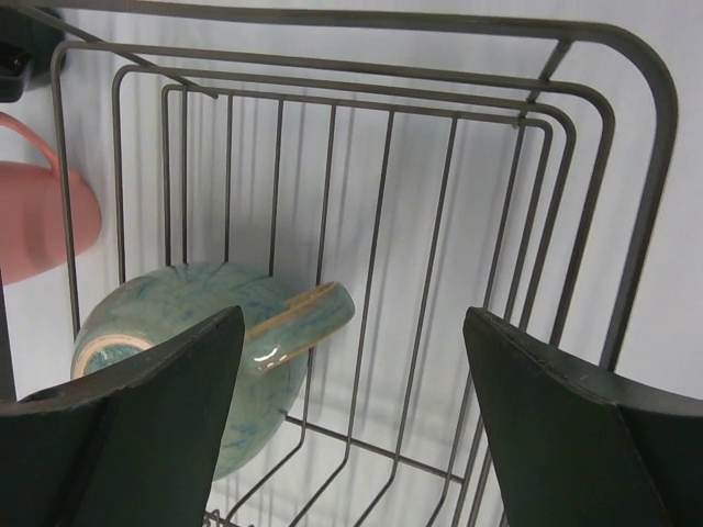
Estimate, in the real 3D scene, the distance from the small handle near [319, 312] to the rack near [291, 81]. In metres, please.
0.131 m.

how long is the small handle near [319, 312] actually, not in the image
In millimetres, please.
50 mm.

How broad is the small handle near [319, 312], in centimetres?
1.8 cm.

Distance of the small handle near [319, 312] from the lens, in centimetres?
18.4 cm.

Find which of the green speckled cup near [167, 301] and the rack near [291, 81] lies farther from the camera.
The rack.

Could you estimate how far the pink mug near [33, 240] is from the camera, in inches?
10.4 in.

